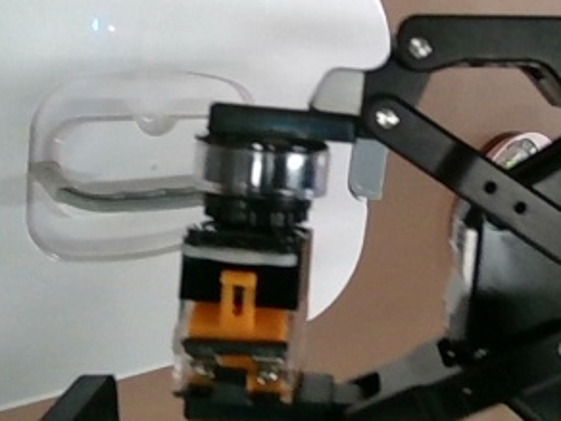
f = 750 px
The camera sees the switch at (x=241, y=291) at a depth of 7 inches.
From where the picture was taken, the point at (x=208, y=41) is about 15 inches away.
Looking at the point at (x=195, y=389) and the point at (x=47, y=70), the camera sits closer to the point at (x=195, y=389).
